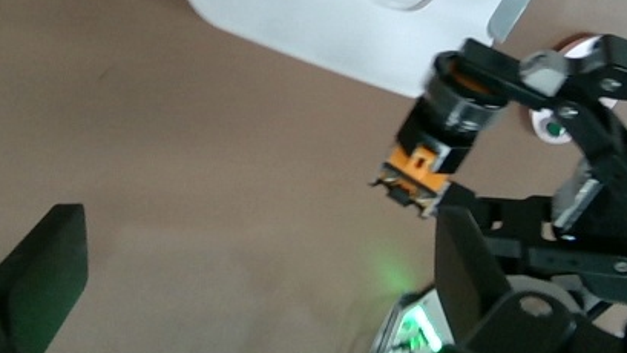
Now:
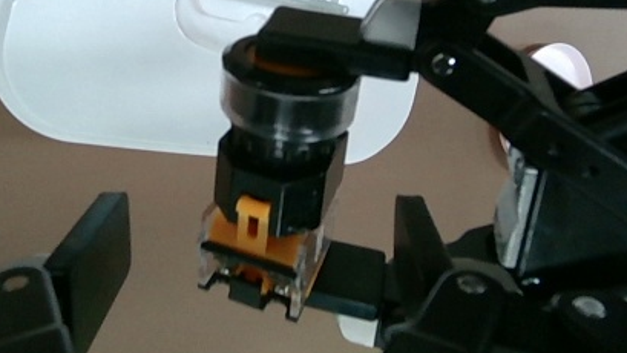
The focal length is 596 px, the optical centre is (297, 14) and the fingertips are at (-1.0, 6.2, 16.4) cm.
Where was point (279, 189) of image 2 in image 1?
[443, 149]
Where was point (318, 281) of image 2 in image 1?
[439, 198]
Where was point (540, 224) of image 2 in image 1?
[587, 211]
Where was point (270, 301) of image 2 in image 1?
[411, 204]
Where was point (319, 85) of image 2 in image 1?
[486, 100]
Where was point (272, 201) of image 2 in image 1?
[437, 154]
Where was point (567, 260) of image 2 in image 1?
[595, 233]
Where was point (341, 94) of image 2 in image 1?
[497, 110]
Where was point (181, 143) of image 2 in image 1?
[302, 51]
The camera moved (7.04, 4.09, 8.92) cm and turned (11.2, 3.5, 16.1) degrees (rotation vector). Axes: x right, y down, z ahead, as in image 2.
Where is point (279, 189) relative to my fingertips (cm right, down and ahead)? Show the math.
Match in image 1: (443, 149)
Lens distortion: small
Corrected for the turn = (443, 149) rotated by (-11.2, -3.5, -16.1) degrees = (462, 230)
Disparity in x = 462 - 279 = 183 px
Pixels from centre = 462 - 297 = 165 px
Depth = (focal length * move right - pixels from centre * move ahead) / disparity = (596 * 7.04 - 165 * 8.92) / 183 = (4195.84 - 1471.8) / 183 = 2724.04 / 183 = 14.9 cm
Right of the camera = (x - centre x) * depth / focal length = (279 - 297) * 14.9 / 596 = -0.4 cm
Down from the camera = (y - centre y) * depth / focal length = (189 - 14) * 14.9 / 596 = 4.4 cm
From the fingertips = (right, down, depth) - fingertips = (-0.4, 4.4, 14.9) - (-1.0, 6.2, 16.4) = (0.6, -1.8, -1.5) cm
Between the fingers? no
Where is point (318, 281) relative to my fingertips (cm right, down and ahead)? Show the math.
Match in image 1: (439, 198)
Lens distortion: small
Corrected for the turn = (439, 198) rotated by (-11.2, -3.5, -16.1) degrees = (476, 284)
Disparity in x = 476 - 318 = 158 px
Pixels from centre = 476 - 297 = 179 px
Depth = (focal length * move right - pixels from centre * move ahead) / disparity = (596 * 7.04 - 179 * 8.92) / 158 = (4195.84 - 1596.68) / 158 = 2599.16 / 158 = 16.5 cm
Right of the camera = (x - centre x) * depth / focal length = (318 - 297) * 16.5 / 596 = 0.6 cm
Down from the camera = (y - centre y) * depth / focal length = (281 - 14) * 16.5 / 596 = 7.4 cm
From the fingertips = (right, down, depth) - fingertips = (0.6, 7.4, 16.5) - (-1.0, 6.2, 16.4) = (1.6, 1.2, 0.1) cm
Between the fingers? maybe
